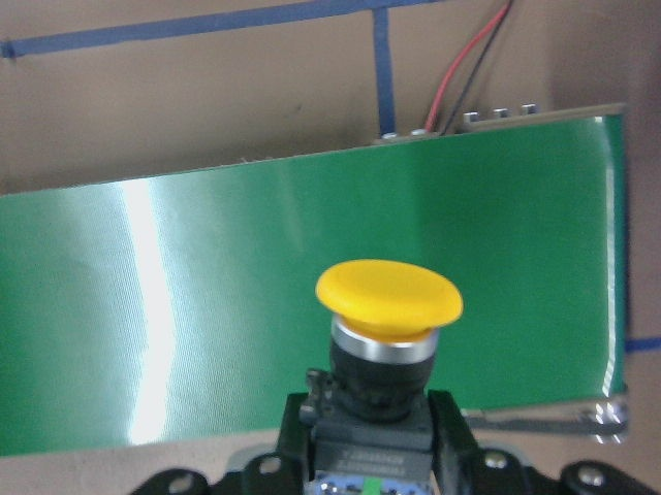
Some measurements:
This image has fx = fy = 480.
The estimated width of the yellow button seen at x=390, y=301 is 4.1 centimeters.
